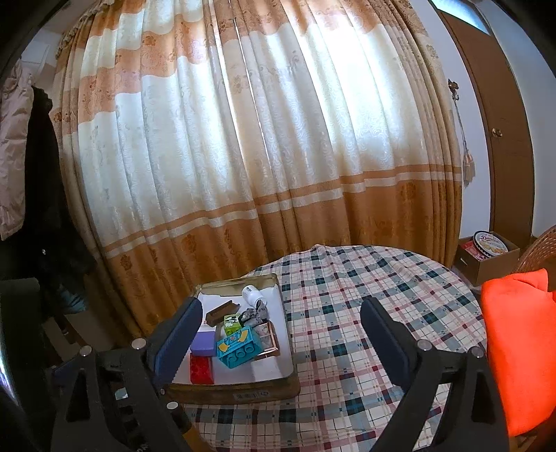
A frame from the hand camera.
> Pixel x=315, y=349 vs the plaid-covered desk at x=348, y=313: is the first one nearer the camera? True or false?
True
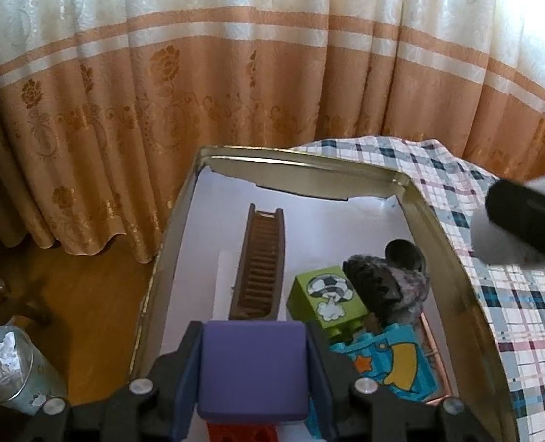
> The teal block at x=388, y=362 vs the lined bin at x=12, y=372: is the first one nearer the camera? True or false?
True
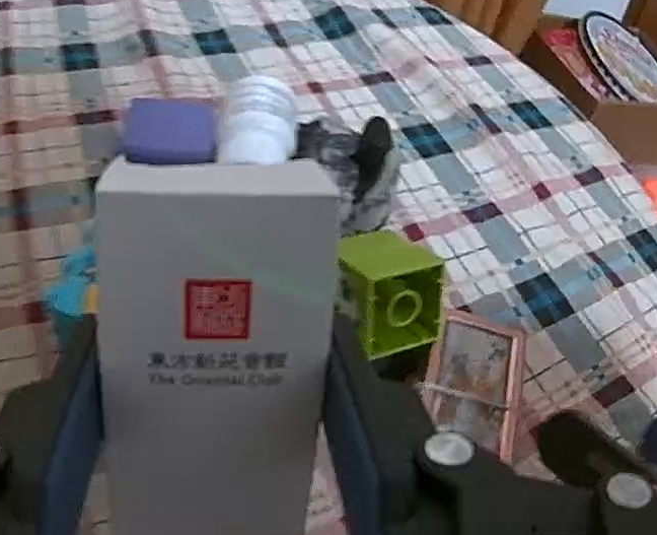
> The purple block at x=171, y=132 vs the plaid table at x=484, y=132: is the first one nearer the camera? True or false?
True
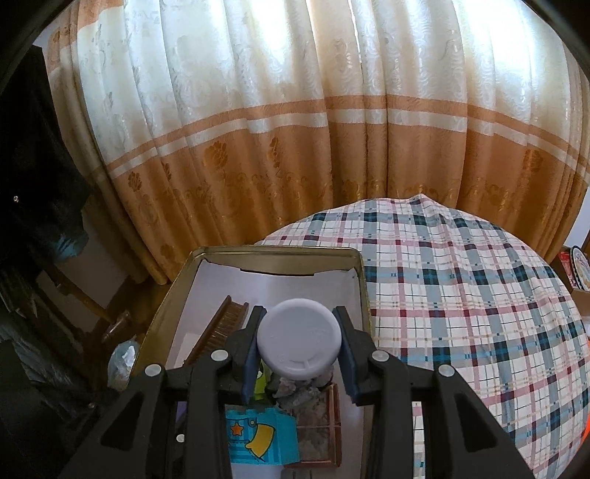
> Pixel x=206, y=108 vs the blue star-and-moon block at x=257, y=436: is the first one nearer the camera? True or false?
False
